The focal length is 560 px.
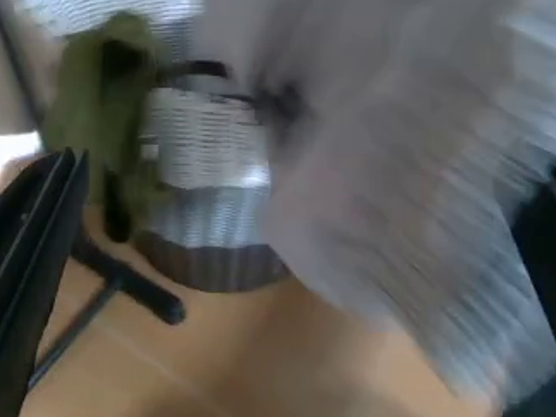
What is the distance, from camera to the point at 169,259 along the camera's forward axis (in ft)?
2.892

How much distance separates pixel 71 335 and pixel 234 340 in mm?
255

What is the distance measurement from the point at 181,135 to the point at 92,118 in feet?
0.358

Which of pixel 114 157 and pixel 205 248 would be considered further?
pixel 205 248

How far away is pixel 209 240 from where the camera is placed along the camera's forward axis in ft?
2.676

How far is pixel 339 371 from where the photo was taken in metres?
0.896

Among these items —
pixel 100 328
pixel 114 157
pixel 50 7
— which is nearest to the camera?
pixel 114 157

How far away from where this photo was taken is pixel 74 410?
2.649ft

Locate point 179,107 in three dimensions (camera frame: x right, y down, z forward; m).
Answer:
(-0.105, -0.107, 0.586)

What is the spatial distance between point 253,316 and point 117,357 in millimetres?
221

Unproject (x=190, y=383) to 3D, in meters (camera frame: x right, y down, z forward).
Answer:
(-0.134, 0.262, 0.849)

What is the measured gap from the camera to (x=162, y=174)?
2.174 feet

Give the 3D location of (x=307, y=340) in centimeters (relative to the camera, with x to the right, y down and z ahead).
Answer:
(4.5, 20.9, 91.1)

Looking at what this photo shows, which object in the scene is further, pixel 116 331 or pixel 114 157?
pixel 116 331

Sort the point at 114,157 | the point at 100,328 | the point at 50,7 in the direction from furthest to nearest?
the point at 100,328 → the point at 50,7 → the point at 114,157

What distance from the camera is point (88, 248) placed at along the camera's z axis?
934 mm

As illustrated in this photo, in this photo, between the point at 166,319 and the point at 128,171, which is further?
the point at 166,319

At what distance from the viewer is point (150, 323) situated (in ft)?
2.926

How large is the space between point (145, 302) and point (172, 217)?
7.72 inches

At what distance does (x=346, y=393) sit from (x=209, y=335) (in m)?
0.230

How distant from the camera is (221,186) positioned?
0.709m

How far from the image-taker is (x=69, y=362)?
33.26 inches

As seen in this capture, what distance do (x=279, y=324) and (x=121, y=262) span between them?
282 millimetres
